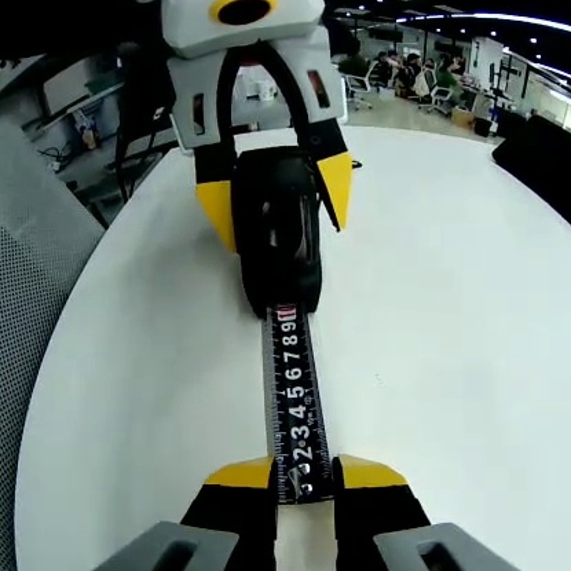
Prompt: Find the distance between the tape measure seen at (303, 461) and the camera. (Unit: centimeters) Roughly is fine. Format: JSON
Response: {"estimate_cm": 12}

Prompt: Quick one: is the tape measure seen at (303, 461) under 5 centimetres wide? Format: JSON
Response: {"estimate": true}

